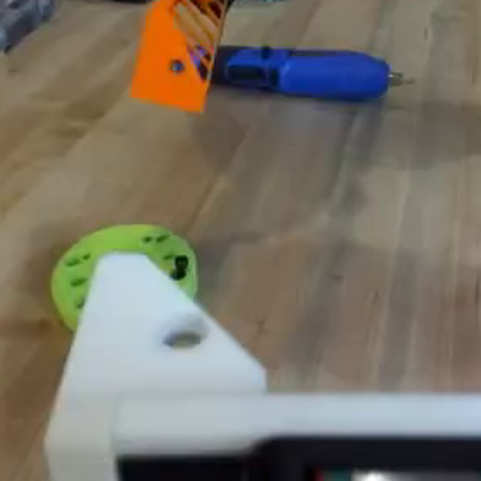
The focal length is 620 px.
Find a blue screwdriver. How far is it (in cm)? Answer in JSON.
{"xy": [334, 76], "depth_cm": 57.1}
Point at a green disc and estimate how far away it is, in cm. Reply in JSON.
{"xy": [149, 240], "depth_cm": 41.1}
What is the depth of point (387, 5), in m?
0.801
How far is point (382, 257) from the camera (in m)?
0.421
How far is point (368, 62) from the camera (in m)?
0.573
